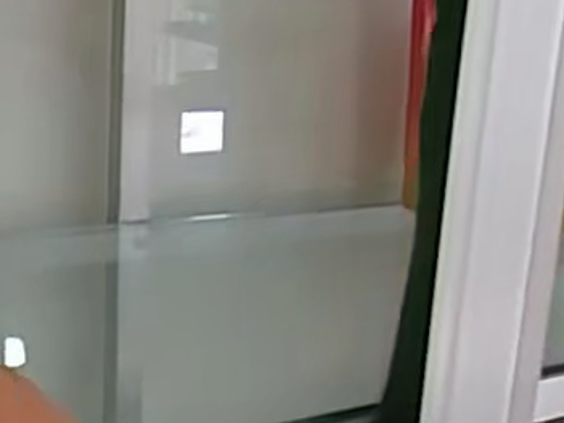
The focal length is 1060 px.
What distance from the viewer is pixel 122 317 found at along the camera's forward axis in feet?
2.20

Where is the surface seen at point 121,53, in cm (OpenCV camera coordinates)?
(-9.4, -9.3, 63.1)

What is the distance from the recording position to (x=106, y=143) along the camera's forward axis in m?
0.66

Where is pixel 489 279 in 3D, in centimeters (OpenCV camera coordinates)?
(7.6, 2.5, 38.7)

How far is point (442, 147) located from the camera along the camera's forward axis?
36.5 centimetres

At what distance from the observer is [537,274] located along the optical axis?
1.310 ft

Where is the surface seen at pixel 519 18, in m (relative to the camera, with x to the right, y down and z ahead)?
(0.082, -0.066, 0.364)

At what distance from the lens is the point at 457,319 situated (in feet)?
1.26

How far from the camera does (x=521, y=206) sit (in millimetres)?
386

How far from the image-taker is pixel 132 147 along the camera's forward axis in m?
0.65

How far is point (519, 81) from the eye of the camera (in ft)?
1.22

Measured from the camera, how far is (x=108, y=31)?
0.64 m
